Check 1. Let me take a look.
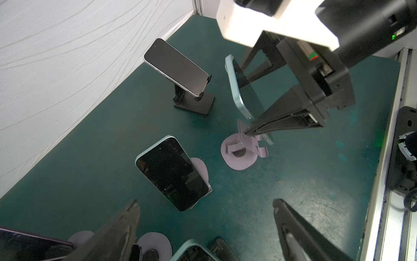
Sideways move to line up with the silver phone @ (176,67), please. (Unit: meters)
Left 0.064 meters.
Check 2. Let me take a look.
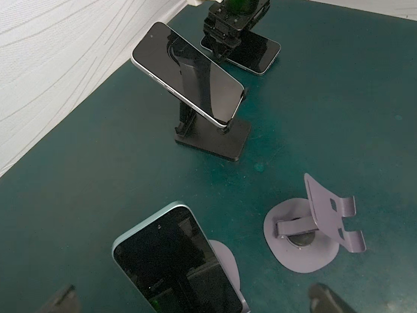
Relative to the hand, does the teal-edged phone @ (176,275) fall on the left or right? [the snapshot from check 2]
Left.
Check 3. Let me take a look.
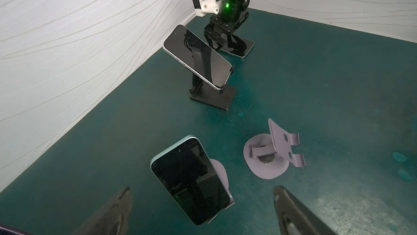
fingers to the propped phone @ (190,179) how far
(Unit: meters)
0.135 meters.
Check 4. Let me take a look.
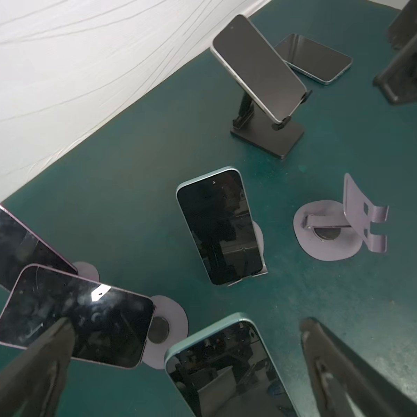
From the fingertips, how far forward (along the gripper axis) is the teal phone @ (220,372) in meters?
0.038 meters.
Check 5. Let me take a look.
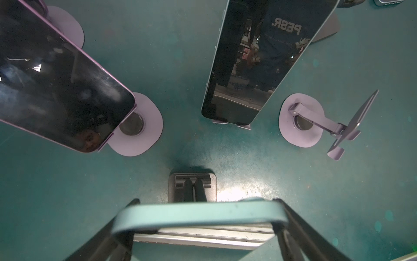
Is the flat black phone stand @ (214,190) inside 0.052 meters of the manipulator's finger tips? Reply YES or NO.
NO.
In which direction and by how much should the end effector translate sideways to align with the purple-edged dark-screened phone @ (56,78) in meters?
Left 0.112 meters.
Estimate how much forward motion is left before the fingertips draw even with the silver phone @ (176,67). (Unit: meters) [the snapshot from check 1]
0.299 meters.
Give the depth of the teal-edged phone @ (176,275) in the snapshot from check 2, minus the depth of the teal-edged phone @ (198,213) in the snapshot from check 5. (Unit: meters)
0.168 meters.
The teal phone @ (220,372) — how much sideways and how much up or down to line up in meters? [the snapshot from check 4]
Right 0.027 meters / down 0.094 meters.
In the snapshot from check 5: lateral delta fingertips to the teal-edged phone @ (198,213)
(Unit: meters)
Left 0.002 meters.
